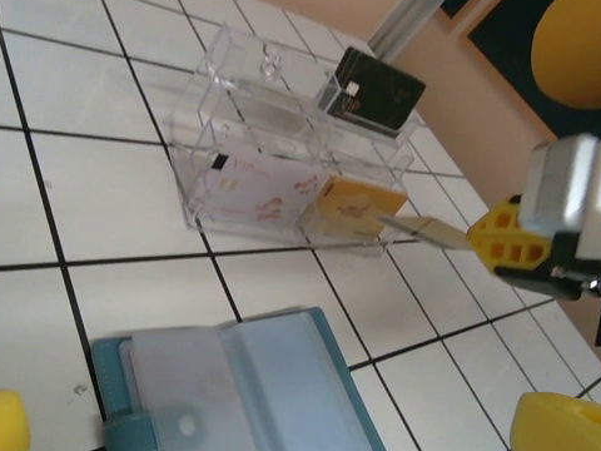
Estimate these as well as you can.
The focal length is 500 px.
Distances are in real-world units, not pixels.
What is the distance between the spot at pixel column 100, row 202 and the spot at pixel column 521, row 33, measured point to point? 69 centimetres
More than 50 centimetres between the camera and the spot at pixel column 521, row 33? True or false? true
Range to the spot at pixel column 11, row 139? 29 centimetres
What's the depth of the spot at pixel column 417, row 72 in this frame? 86 centimetres
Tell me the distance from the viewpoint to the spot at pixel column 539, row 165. 23 centimetres
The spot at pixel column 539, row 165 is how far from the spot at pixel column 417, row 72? 69 centimetres
